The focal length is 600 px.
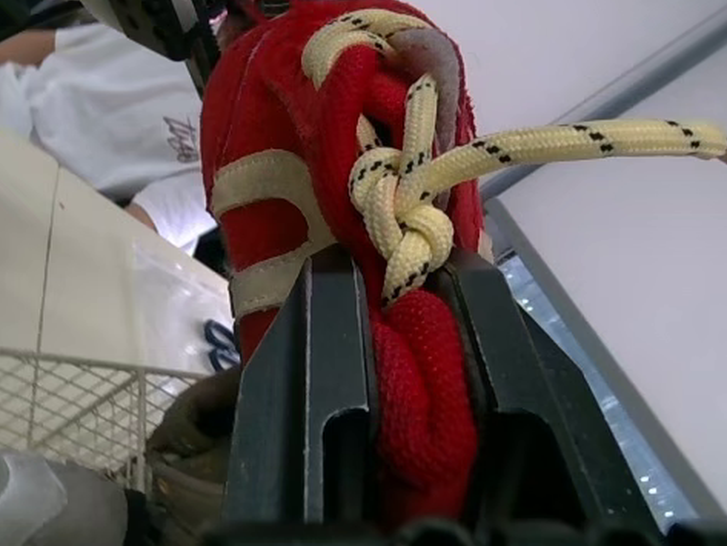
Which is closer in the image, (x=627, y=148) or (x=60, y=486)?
(x=627, y=148)

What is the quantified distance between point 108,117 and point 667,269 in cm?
84.9

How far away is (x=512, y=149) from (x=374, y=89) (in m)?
0.022

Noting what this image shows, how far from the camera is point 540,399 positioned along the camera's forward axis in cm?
6.3

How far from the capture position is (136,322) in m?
0.589

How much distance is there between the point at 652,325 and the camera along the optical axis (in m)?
0.741

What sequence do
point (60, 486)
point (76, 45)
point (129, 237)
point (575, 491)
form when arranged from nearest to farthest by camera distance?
point (575, 491) < point (60, 486) < point (129, 237) < point (76, 45)

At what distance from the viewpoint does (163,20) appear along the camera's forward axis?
0.672 ft

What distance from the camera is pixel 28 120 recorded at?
2.931 feet

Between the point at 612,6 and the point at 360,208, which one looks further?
the point at 612,6

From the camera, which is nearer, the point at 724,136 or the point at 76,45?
the point at 724,136

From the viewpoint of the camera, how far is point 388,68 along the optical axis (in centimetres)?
9.1

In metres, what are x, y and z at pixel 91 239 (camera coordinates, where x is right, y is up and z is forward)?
(-0.282, 0.035, 0.612)

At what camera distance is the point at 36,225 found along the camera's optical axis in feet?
1.810

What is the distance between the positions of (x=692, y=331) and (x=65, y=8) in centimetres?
71.5

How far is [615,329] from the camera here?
2.525 ft

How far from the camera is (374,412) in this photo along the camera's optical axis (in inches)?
2.43

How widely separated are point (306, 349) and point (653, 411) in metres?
0.775

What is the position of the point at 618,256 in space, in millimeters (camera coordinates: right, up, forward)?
(325, 22, 777)

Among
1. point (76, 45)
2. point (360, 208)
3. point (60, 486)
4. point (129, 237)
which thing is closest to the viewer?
point (360, 208)

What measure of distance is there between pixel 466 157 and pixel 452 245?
12 millimetres

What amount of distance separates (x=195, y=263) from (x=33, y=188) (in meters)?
0.241

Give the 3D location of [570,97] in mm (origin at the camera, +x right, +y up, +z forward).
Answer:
(290, 246, 842)
